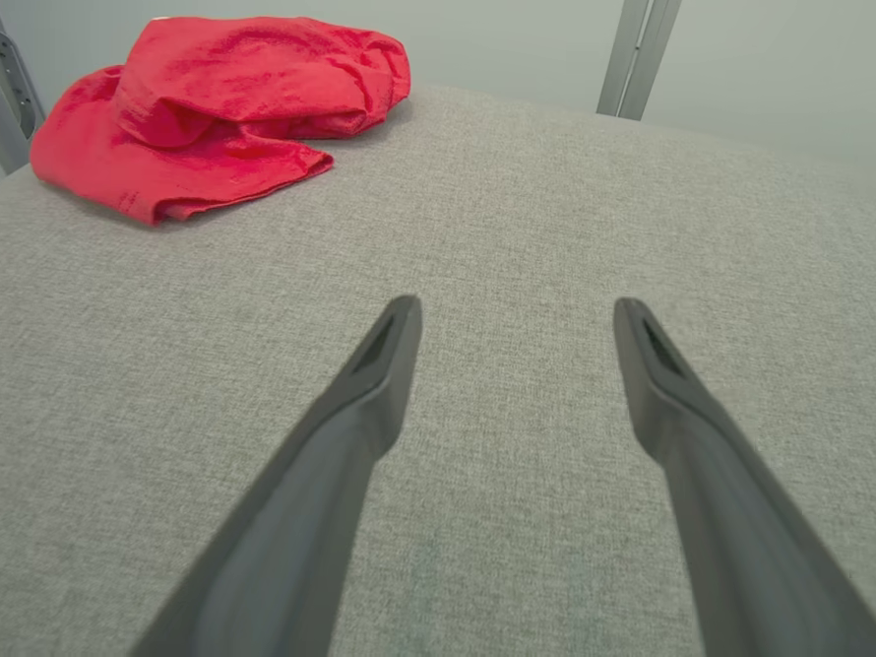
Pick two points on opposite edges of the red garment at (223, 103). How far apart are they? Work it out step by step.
Physical span ≈ 24.7 cm
Endpoints: (30, 159), (403, 52)
Span in pixels = √((403 − 30)² + (159 − 52)²) = 388 px
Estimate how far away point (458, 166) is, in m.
0.319
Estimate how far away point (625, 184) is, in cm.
33.1
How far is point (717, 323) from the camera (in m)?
0.240
